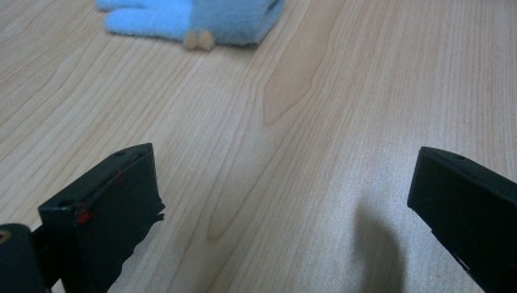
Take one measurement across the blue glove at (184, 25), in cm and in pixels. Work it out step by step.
Real size ≈ 10.7 cm
Edges: (105, 25), (273, 25)
Size in pixels = 273 − 105 = 168 px
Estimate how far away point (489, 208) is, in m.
0.062
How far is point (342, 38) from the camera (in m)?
0.159
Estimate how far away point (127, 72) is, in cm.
15.1
